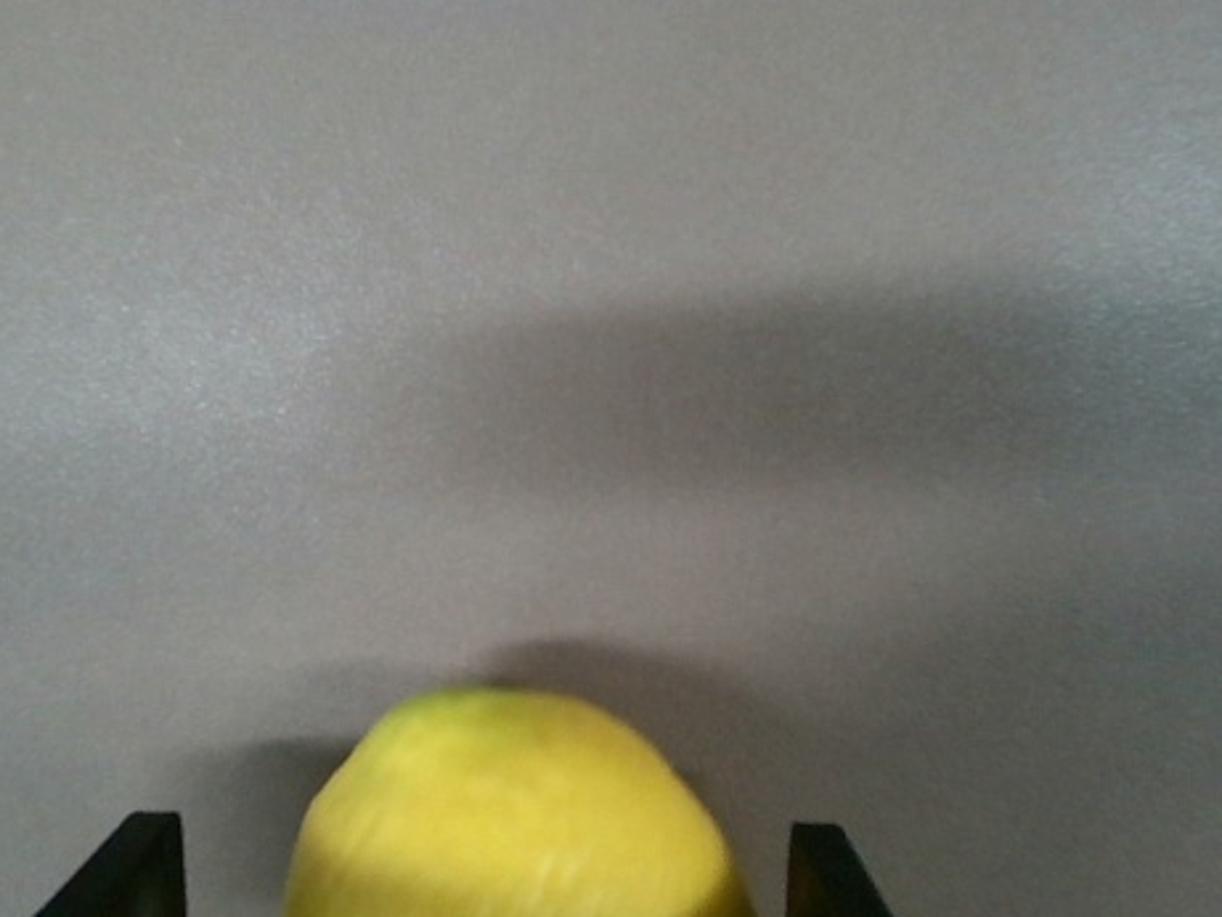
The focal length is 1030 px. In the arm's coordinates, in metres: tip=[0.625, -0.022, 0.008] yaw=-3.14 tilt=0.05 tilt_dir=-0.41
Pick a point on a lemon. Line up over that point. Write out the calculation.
Lemon: at (531, 883)
Going straight down, the gripper lands at: (487, 871)
Offset right in the picture ≈ 0.010 m
Offset up in the picture ≈ 0.015 m
Picture right, in the arm's axes = (cos(yaw), sin(yaw)) = (cos(-3.14), sin(-3.14)) = (-1.000, -0.002)
Picture up, in the arm's axes = (-sin(yaw), cos(yaw)) = (0.002, -1.000)
Move = offset right * picture right + offset up * picture up = 0.010 * (-1.000, -0.002) + 0.015 * (0.002, -1.000) = (-0.010, -0.015) m
Goal = tip + move = (0.625, -0.022) + (-0.010, -0.015) = (0.615, -0.037) m
Length of the move = sqrt((-0.010)^2 + (-0.015)^2) = 0.018 m
Lined up already (within 0.02 m)? 0.018 < 0.02, so yes
